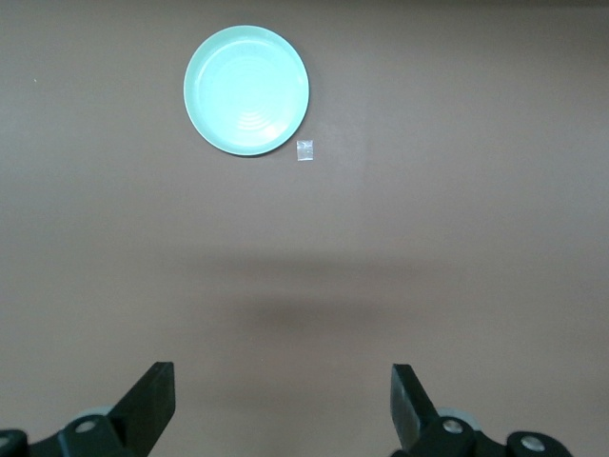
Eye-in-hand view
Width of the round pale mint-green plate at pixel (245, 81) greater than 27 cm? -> No
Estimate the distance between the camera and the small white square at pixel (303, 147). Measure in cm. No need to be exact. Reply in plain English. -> The distance from the camera to the small white square at pixel (303, 147) is 56 cm.
